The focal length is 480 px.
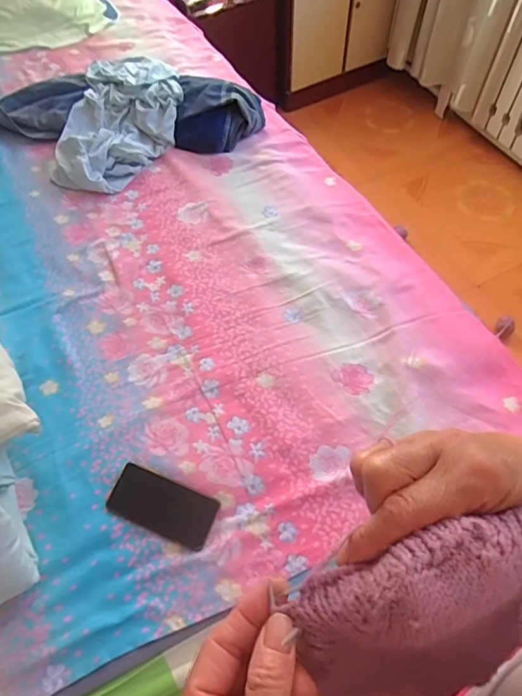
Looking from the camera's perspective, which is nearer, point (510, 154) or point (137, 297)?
point (137, 297)

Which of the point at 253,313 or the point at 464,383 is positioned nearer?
the point at 464,383

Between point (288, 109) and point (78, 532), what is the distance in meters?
1.986

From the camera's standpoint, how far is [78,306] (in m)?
0.946

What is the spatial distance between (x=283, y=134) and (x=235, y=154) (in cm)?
15.2

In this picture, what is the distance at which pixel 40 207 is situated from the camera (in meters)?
1.110

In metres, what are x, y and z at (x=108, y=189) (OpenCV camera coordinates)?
(-0.356, -0.369, 1.129)

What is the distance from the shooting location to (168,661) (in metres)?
0.640

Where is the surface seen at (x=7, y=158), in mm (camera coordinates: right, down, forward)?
(-633, -473, 1208)

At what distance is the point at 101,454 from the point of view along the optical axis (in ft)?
2.516

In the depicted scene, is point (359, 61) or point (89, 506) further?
point (359, 61)

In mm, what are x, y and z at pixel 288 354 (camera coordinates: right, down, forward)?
(49, 12, 861)

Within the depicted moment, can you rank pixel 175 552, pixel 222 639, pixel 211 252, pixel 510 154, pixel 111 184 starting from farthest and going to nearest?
pixel 510 154
pixel 111 184
pixel 211 252
pixel 175 552
pixel 222 639

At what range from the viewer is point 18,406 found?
2.313 feet

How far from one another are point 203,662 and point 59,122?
131.6cm

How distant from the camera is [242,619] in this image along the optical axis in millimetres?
235

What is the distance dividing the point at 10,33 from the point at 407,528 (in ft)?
6.332

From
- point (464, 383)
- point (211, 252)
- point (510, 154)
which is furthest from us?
point (510, 154)

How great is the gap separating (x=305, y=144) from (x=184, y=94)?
32.8cm

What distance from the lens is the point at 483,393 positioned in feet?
2.701

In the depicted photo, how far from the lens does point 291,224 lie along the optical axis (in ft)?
3.406

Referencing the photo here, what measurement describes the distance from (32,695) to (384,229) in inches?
38.82

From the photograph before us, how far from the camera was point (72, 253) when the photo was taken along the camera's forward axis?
102.8cm
